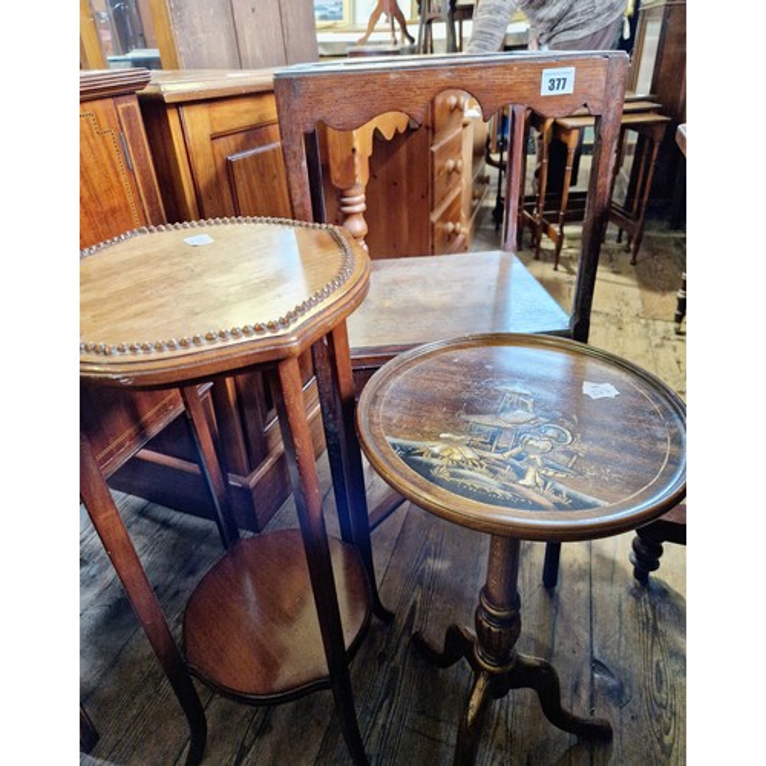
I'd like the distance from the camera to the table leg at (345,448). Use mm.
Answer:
Its depth is about 1063 millimeters.
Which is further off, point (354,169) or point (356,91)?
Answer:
The farther one is point (354,169).
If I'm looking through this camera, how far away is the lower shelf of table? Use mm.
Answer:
1127 millimeters from the camera.
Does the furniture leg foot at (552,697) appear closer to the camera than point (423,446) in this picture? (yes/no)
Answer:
no
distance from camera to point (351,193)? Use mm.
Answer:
Close to 1414 millimeters.
